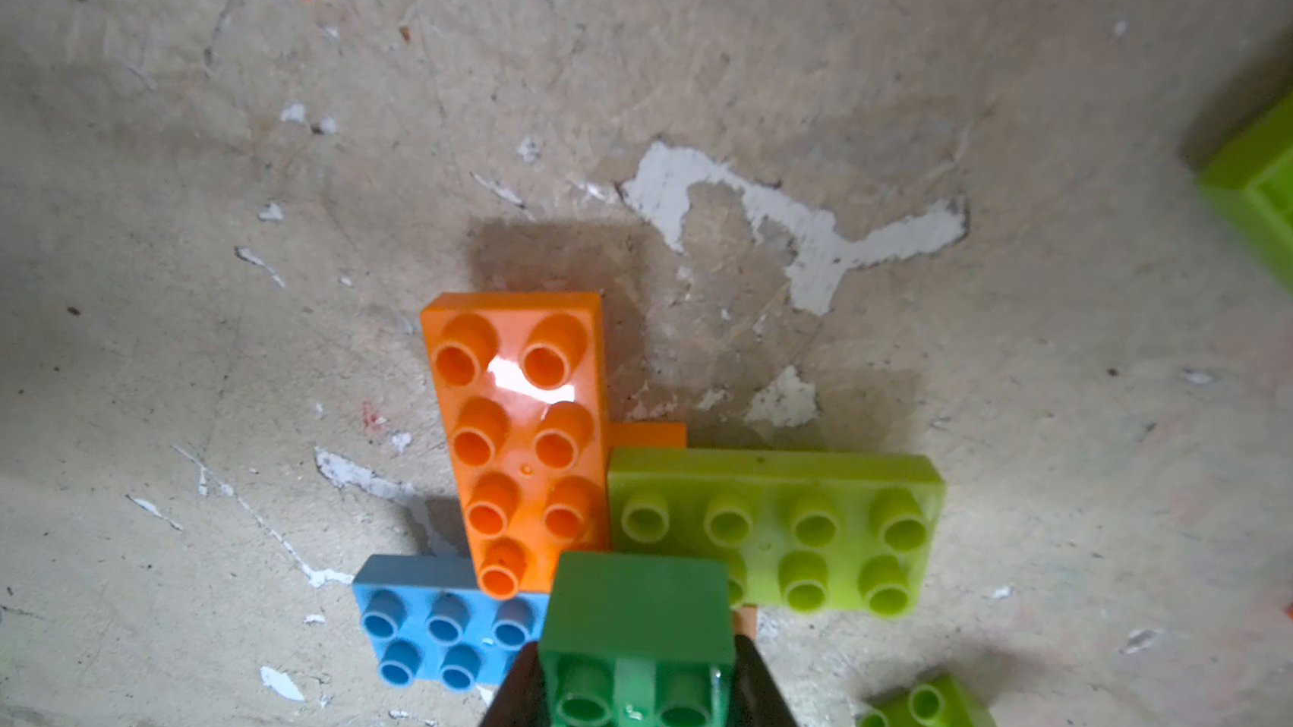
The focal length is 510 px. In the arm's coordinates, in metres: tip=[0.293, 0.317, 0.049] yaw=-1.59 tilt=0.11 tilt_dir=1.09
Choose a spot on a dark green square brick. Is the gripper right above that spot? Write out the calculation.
Dark green square brick: pixel (635, 664)
Going straight down, the gripper lands at: (631, 668)
Gap right in the image ≈ 0.001 m
Gap up in the image ≈ 0.011 m
Image right, in the arm's axes = (cos(yaw), sin(yaw)) = (cos(-1.59), sin(-1.59)) = (-0.019, -1.000)
Image up, in the arm's axes = (-sin(yaw), cos(yaw)) = (1.000, -0.019)
Move = gap right * image right + gap up * image up = 0.001 * (-0.019, -1.000) + 0.011 * (1.000, -0.019) = (0.011, -0.001) m
Target = tip + move = (0.293, 0.317) + (0.011, -0.001) = (0.304, 0.316) m
Length of the move = sqrt(0.011^2 + (-0.001)^2) = 0.011 m
Lined up (within 0.02 m)? 0.011 < 0.02, so yes
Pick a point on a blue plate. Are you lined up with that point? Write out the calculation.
Blue plate: pixel (439, 625)
Going straight down, the gripper lands at: (631, 668)
Gap right in the image ≈ -0.048 m
Gap up in the image ≈ -0.015 m, after correcting for the viewing angle (in raw pixels, the point is above the landing spot)
Image right, in the arm's axes = (cos(yaw), sin(yaw)) = (cos(-1.59), sin(-1.59)) = (-0.019, -1.000)
Image up, in the arm's axes = (-sin(yaw), cos(yaw)) = (1.000, -0.019)
Move = gap right * image right + gap up * image up = -0.048 * (-0.019, -1.000) + (-0.015) * (1.000, -0.019) = (-0.014, 0.048) m
Target = tip + move = (0.293, 0.317) + (-0.014, 0.048) = (0.279, 0.365) m
Length of the move = sqrt((-0.014)^2 + 0.048^2) = 0.050 m
Lined up (within 0.02 m)? 0.050 >= 0.02, so no
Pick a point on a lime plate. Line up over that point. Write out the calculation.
Lime plate: pixel (771, 527)
Going straight down, the gripper lands at: (631, 668)
Gap right in the image ≈ 0.025 m
Gap up in the image ≈ 0.019 m
Image right, in the arm's axes = (cos(yaw), sin(yaw)) = (cos(-1.59), sin(-1.59)) = (-0.019, -1.000)
Image up, in the arm's axes = (-sin(yaw), cos(yaw)) = (1.000, -0.019)
Move = gap right * image right + gap up * image up = 0.025 * (-0.019, -1.000) + 0.019 * (1.000, -0.019) = (0.019, -0.025) m
Target = tip + move = (0.293, 0.317) + (0.019, -0.025) = (0.312, 0.292) m
Length of the move = sqrt(0.019^2 + (-0.025)^2) = 0.031 m
Lined up already (within 0.02 m)? 0.031 >= 0.02, so no
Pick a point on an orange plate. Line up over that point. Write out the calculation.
Orange plate: pixel (518, 429)
Going straight down, the gripper lands at: (631, 668)
Gap right in the image ≈ -0.024 m
Gap up in the image ≈ 0.037 m
Image right, in the arm's axes = (cos(yaw), sin(yaw)) = (cos(-1.59), sin(-1.59)) = (-0.019, -1.000)
Image up, in the arm's axes = (-sin(yaw), cos(yaw)) = (1.000, -0.019)
Move = gap right * image right + gap up * image up = -0.024 * (-0.019, -1.000) + 0.037 * (1.000, -0.019) = (0.037, 0.023) m
Target = tip + move = (0.293, 0.317) + (0.037, 0.023) = (0.330, 0.340) m
Length of the move = sqrt(0.037^2 + 0.023^2) = 0.044 m
Lined up already (within 0.02 m)? 0.044 >= 0.02, so no
